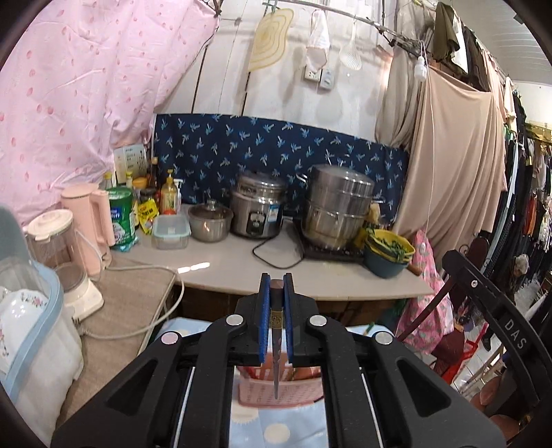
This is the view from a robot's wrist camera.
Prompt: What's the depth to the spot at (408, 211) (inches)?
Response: 41.7in

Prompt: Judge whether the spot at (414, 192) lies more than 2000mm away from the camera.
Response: no

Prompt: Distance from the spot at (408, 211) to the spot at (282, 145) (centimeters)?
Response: 80.8cm

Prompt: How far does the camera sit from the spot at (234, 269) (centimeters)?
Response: 69.7cm

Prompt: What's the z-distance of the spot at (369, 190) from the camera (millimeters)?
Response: 774mm

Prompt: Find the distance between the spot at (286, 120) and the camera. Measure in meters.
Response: 1.075m

